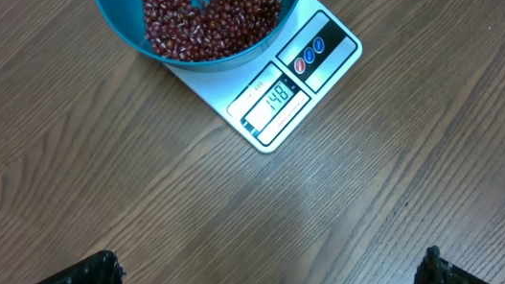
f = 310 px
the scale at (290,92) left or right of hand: Right.
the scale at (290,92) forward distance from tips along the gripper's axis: 24.0 centimetres.
